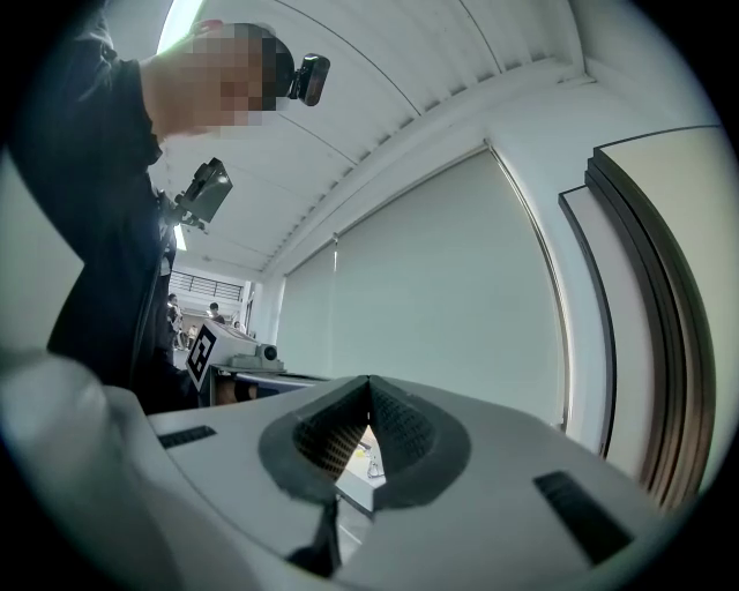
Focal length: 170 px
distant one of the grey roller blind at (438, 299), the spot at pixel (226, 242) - the spot at pixel (226, 242)
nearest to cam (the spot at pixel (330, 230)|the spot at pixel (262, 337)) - the spot at pixel (330, 230)
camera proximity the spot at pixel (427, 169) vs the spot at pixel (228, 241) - the spot at pixel (427, 169)
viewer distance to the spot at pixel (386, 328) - 124 cm
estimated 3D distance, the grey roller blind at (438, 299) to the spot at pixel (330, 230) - 147 cm
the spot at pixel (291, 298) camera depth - 259 cm
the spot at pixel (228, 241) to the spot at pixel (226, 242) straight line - 4 cm
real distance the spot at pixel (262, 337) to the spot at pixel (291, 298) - 131 cm
